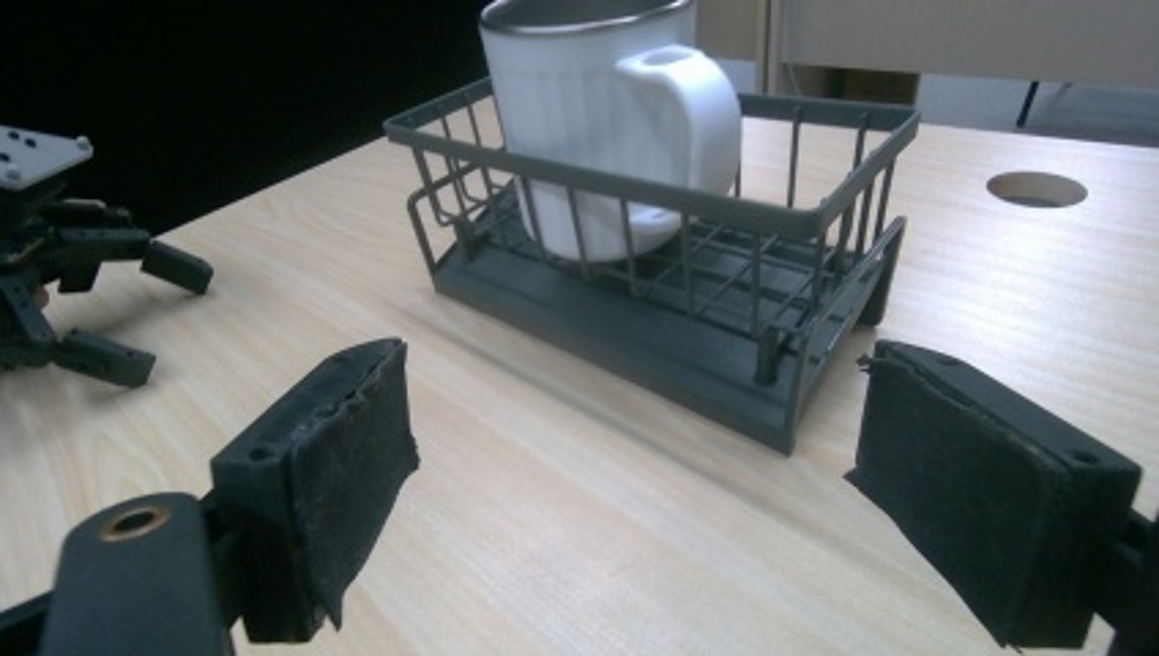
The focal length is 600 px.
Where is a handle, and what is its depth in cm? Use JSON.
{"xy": [673, 66], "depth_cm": 19.6}
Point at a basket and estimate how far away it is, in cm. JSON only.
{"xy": [774, 280], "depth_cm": 26.3}
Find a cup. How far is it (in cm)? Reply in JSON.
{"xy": [616, 102], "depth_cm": 21.8}
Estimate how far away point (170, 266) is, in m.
0.389
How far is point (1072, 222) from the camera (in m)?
0.327
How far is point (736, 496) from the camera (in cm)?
22.1
